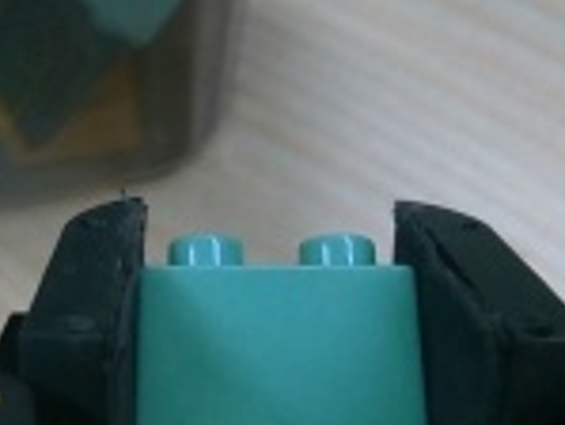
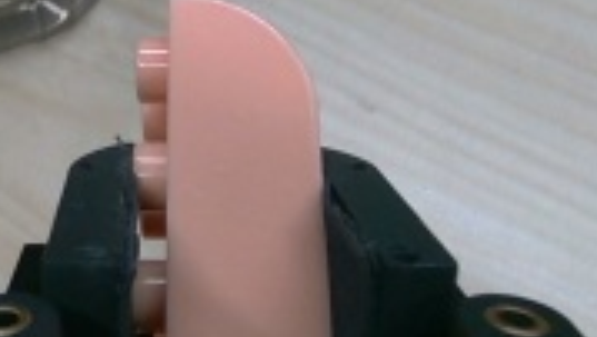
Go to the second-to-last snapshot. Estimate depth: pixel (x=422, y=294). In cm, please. 9.1
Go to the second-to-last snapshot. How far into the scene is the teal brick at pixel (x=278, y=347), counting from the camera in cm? 8.8
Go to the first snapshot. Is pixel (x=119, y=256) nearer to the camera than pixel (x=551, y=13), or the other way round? pixel (x=119, y=256)
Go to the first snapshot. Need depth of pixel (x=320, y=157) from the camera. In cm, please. 20.8
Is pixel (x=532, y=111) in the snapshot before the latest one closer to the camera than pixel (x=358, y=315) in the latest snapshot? no
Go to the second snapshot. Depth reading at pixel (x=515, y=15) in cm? 22.0
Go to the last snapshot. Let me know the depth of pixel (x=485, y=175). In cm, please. 19.5
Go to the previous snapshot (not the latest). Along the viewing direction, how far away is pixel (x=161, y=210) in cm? 19.9
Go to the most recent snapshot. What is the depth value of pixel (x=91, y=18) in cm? 20.1
